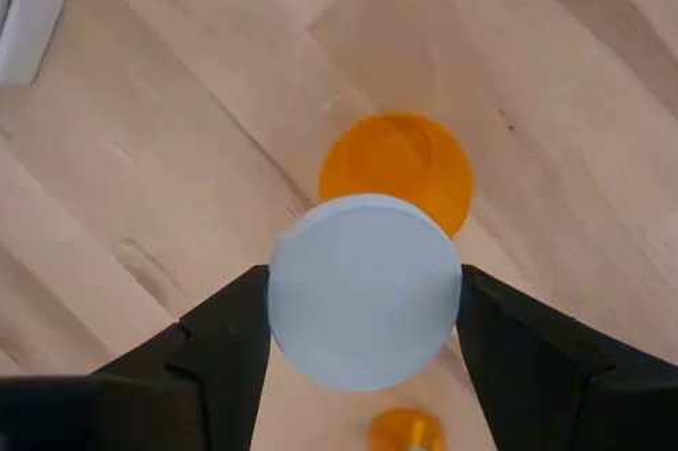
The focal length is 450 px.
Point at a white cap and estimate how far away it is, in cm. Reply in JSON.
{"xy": [363, 286], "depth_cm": 10.1}
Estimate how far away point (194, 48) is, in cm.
18.4
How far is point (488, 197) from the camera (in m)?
0.184
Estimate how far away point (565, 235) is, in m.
0.184
